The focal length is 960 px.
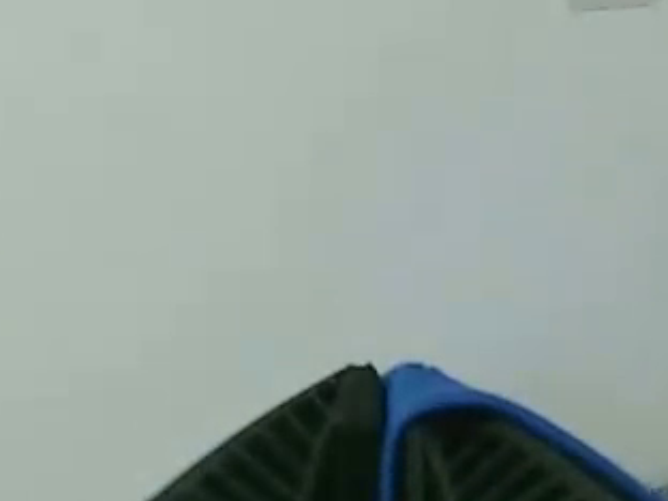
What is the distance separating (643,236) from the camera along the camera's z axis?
593mm

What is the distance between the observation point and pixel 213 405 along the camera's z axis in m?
0.61

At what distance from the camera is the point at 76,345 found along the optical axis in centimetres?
58.7

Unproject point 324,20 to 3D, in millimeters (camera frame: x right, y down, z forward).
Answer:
(-5, -127, 535)

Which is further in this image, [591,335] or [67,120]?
[591,335]

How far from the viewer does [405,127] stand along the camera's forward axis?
0.56 metres

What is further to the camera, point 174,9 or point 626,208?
point 626,208

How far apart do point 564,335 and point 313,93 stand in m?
0.22

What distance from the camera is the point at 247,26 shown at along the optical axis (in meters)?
0.53

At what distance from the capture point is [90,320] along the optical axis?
0.58 meters

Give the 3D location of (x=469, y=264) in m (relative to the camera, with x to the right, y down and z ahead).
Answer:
(0.084, 0.009, 0.590)

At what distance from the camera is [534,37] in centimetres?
54.7

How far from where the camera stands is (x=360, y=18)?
536mm

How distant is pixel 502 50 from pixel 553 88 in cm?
3.9

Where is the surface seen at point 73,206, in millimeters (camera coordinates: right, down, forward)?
(-144, -25, 559)

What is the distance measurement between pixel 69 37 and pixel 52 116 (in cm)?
4.4

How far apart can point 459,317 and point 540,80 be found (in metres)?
0.16

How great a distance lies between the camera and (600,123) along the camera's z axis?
1.859 feet

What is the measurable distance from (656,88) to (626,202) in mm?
72

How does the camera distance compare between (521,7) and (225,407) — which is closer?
(521,7)

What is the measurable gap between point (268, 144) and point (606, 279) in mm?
229
